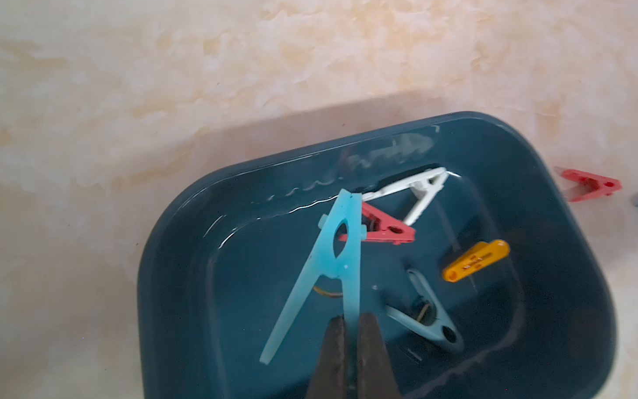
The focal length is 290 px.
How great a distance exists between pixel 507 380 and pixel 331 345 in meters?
0.160

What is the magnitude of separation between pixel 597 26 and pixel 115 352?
57.9 centimetres

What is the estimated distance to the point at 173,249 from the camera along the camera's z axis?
162 millimetres

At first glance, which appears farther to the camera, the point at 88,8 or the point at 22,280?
the point at 88,8

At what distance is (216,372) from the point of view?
0.613ft

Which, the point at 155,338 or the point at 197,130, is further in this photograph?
the point at 197,130

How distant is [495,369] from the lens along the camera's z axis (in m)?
0.192

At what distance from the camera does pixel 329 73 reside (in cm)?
26.0

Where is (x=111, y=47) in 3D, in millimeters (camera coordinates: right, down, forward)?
(-165, -115, 241)

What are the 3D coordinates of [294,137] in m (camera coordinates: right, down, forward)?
(-0.019, -0.048, 0.239)

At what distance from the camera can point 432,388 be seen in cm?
19.5

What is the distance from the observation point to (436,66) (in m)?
0.279

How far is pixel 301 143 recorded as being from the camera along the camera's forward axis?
0.239 m

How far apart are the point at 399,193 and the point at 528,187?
91 mm

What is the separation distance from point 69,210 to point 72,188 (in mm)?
14

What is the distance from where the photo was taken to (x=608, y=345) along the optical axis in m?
0.159

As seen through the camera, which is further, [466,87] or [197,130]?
[466,87]

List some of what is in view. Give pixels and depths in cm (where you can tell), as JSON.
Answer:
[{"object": "blue clothespin", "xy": [332, 254]}, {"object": "storage box", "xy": [177, 262], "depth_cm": 16.8}]
